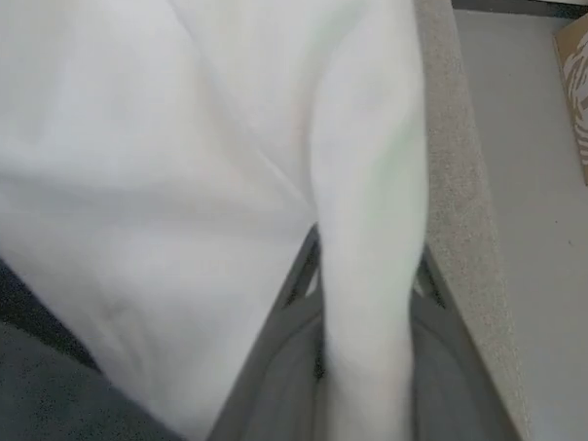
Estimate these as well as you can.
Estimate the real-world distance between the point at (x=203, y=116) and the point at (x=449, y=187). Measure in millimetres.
In the real scene, the point at (x=203, y=116) and the point at (x=449, y=187) are separated by 116 millimetres, point to point.
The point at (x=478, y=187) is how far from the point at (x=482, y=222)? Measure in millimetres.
A straight line from the point at (x=482, y=222) to the point at (x=478, y=187) would be 17 millimetres long.
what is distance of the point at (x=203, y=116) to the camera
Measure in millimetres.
The point at (x=203, y=116) lies at roughly 156 millimetres from the camera.
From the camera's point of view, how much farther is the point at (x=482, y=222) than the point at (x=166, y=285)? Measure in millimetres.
From the camera, the point at (x=482, y=222) is more distant than the point at (x=166, y=285) by 62 millimetres.
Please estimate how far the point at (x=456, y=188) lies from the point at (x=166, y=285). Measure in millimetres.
Between the point at (x=456, y=188) and the point at (x=166, y=285), the distance is 131 millimetres.
